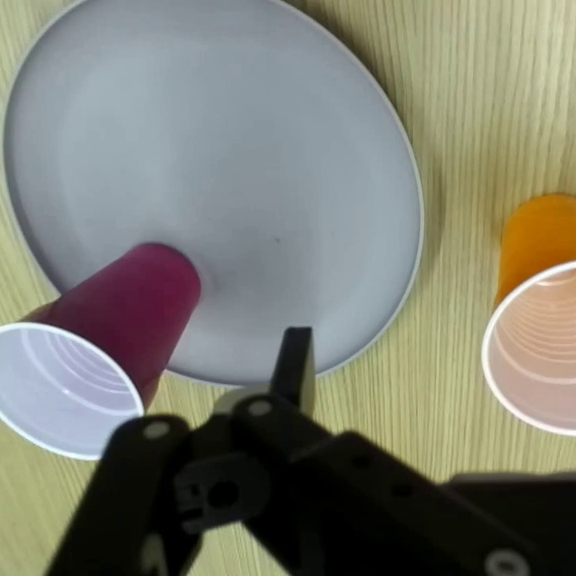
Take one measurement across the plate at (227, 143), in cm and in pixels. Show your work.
True size: about 26.5 cm
Edge pixels: (8, 192), (421, 192)
Size in pixels = 421 - 8 = 413 px
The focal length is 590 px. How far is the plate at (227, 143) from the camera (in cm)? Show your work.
Distance = focal length * true size / size in pixels = 590 * 26.5 / 413 = 37.9 cm
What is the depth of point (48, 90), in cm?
34.8
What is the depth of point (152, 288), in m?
0.347
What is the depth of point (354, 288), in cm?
38.1
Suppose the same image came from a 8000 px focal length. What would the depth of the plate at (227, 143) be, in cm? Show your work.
Distance = focal length * true size / size in pixels = 8000 * 26.5 / 413 = 513.3 cm
